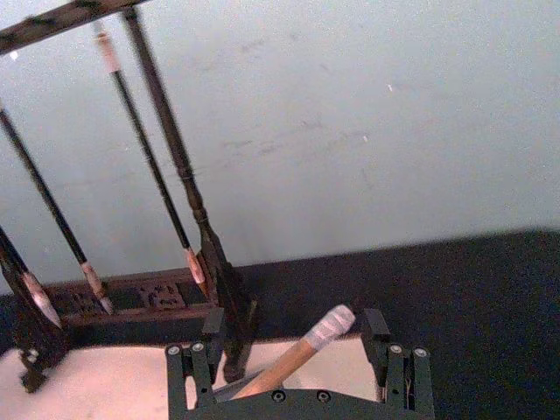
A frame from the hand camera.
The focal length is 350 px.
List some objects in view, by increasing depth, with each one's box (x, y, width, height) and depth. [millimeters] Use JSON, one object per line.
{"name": "wooden brush", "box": [234, 304, 121, 94], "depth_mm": 218}
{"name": "dark wooden brush rack", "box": [0, 0, 258, 392], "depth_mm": 357}

